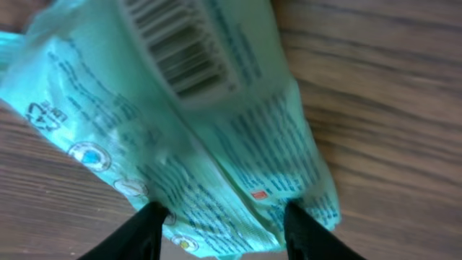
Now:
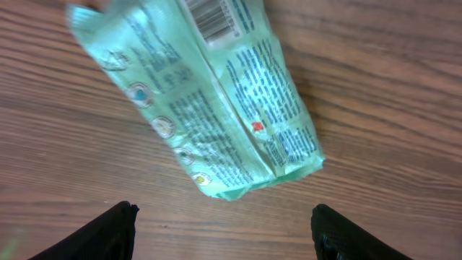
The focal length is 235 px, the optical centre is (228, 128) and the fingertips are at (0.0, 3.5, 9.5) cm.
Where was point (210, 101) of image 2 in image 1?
[192, 168]
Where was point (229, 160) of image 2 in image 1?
[221, 228]
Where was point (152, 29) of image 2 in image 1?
[88, 71]
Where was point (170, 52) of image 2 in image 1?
[123, 104]
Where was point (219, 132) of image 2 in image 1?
[207, 201]
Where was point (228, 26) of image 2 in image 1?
[217, 74]
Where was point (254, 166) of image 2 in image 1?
[253, 235]
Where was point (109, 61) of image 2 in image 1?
[33, 116]
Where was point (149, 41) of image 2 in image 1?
[88, 88]
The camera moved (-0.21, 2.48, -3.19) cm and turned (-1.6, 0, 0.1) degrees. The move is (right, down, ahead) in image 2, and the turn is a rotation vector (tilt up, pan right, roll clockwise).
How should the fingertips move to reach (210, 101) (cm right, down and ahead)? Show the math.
Same point in image 1: (192, 168)
Lens distortion: small
Without the rotation = (192, 168) rotated by (1.6, 0, -0.1) degrees = (192, 161)
Parallax in y = 161 - 101 = 60 px
Pixels from centre = 161 - 128 = 33 px
Depth = (focal length · move down - pixels from centre · move ahead) / parallax = (235 · 2.48 - 33 · (-3.19)) / 60 = (582.8 - (-105.27)) / 60 = 688.07 / 60 = 11.5 cm
Right of the camera = (x - centre x) · depth / focal length = (210 - 228) · 11.5 / 235 = -0.9 cm
Down from the camera = (y - centre y) · depth / focal length = (101 - 128) · 11.5 / 235 = -1.3 cm
Offset = (right, down, depth) - fingertips = (-0.9, -1.3, 11.5) - (0.0, 3.5, 9.5) = (-0.9, -4.8, 2.0) cm
Would closing now pinch that exact spot? no
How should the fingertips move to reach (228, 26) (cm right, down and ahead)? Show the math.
Same point in image 1: (217, 74)
Lens distortion: small
Without the rotation = (217, 74) rotated by (1.6, 0, -0.1) degrees = (217, 67)
Parallax in y = 67 - 26 = 41 px
Pixels from centre = 67 - 128 = -61 px
Depth = (focal length · move down - pixels from centre · move ahead) / parallax = (235 · 2.48 - (-61) · (-3.19)) / 41 = (582.8 - 194.59) / 41 = 388.21 / 41 = 9.5 cm
Right of the camera = (x - centre x) · depth / focal length = (228 - 228) · 9.5 / 235 = 0.0 cm
Down from the camera = (y - centre y) · depth / focal length = (26 - 128) · 9.5 / 235 = -4.1 cm
Offset = (right, down, depth) - fingertips = (0.0, -4.1, 9.5) - (0.0, 3.5, 9.5) = (0.0, -7.6, 0.0) cm
Would closing now pinch that exact spot? no
